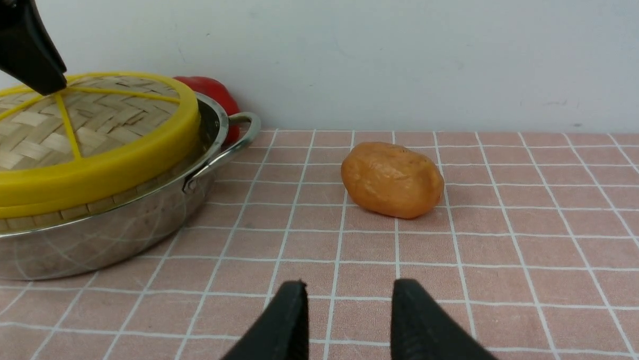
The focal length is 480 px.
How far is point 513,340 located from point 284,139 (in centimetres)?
28.2

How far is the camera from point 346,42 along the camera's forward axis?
44.6cm

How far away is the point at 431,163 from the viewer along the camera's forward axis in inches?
13.15

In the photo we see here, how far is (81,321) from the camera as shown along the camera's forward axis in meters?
0.282

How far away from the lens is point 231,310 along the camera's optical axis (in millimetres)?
283

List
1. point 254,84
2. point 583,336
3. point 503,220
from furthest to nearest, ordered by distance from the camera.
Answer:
point 254,84, point 503,220, point 583,336

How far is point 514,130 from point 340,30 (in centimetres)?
19.4

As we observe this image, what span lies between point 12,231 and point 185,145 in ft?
0.360

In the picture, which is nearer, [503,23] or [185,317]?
[185,317]

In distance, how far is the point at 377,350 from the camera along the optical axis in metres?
0.252

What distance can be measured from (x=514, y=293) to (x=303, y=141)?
243 millimetres

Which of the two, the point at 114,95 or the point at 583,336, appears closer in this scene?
the point at 583,336

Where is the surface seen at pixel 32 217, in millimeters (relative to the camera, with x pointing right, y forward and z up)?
(-161, 271, -21)

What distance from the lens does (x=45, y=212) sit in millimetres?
271

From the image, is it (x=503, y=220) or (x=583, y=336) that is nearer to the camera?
(x=583, y=336)

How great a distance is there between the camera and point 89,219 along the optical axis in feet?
0.914

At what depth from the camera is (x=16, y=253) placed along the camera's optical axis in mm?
276

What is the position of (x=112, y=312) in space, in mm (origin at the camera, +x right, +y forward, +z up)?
(-123, 287, -79)

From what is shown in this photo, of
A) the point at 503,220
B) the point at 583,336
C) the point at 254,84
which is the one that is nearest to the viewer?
the point at 583,336

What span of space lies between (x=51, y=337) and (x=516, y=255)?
0.935ft

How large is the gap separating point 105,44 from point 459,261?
15.58 inches

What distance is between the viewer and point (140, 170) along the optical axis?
11.47 inches

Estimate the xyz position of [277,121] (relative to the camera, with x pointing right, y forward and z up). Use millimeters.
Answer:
(-44, 503, 62)
